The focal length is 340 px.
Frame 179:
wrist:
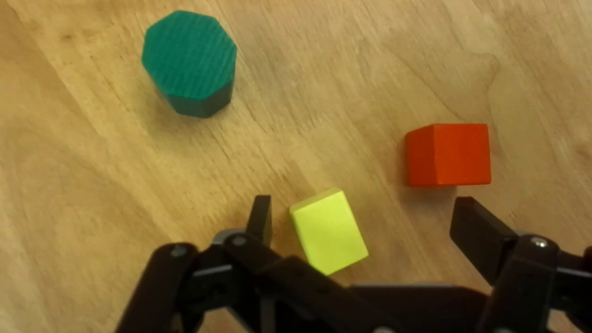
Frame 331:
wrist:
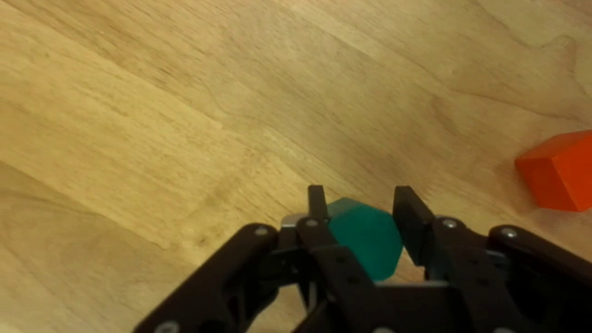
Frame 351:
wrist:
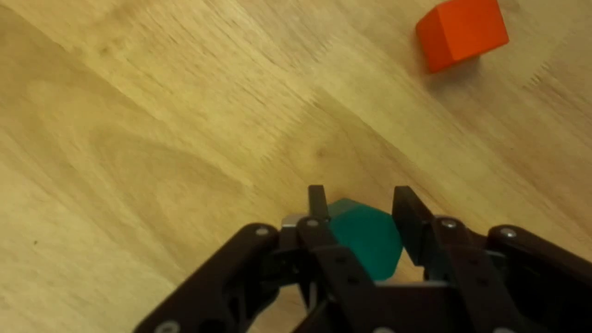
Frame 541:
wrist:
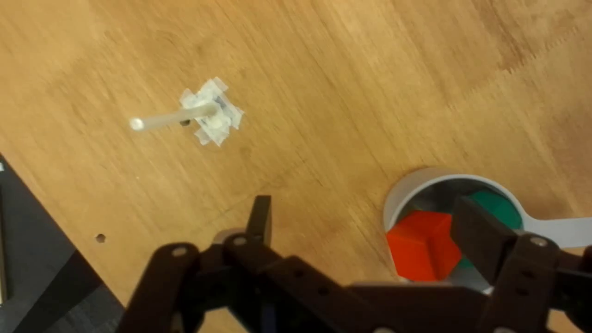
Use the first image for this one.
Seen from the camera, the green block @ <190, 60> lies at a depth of 0.141 meters.
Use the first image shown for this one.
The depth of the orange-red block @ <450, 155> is 0.174 meters.
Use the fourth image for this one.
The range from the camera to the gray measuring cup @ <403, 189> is 0.245 meters.
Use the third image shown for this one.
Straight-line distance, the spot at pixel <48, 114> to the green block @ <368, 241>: 0.196 meters.
